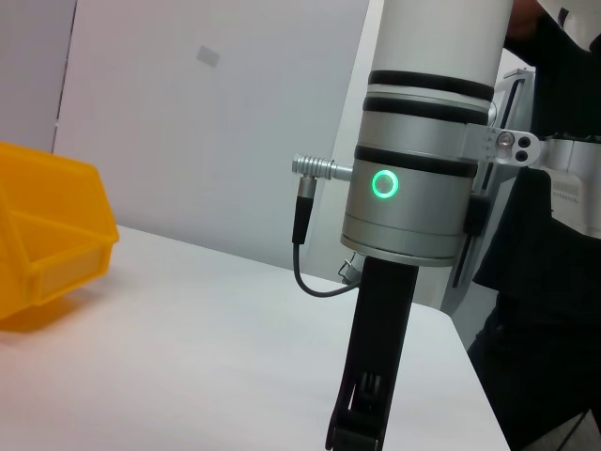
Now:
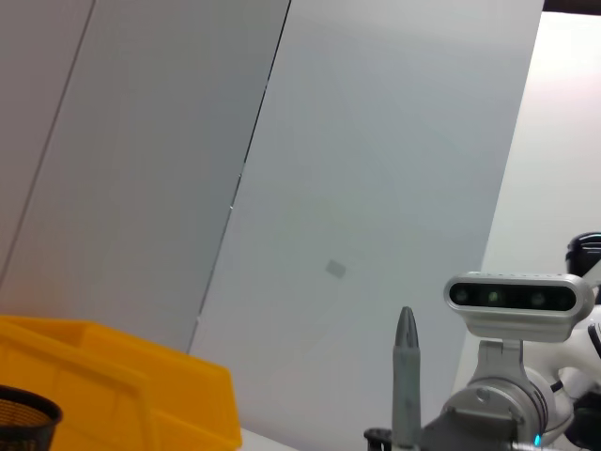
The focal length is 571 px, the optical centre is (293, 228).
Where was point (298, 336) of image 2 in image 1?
[172, 132]
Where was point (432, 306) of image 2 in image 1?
[309, 95]
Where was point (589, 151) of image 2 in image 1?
out of view
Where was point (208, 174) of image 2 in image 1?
out of view
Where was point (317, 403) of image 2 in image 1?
[197, 197]
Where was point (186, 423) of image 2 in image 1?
[55, 223]
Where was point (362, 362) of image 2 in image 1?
[240, 154]
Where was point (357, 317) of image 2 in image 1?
[233, 109]
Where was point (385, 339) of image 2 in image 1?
[263, 131]
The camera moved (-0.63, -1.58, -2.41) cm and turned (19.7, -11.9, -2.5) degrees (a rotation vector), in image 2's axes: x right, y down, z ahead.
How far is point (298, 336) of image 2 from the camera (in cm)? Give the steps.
Same point in image 1: (172, 132)
Lens distortion: small
Without the rotation = (172, 132) rotated by (-19.7, 11.9, 2.5) degrees = (293, 328)
Shift in y = 328 - 336 = -8 px, too small to triangulate
Depth by eye ≈ 86.7 cm
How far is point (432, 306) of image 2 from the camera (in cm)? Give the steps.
Same point in image 1: (309, 95)
Lens distortion: small
Without the rotation = (309, 95) rotated by (-19.7, 11.9, 2.5) degrees = (431, 297)
Shift in y = 297 - 306 = -9 px, too small to triangulate
Depth by eye ≈ 82.2 cm
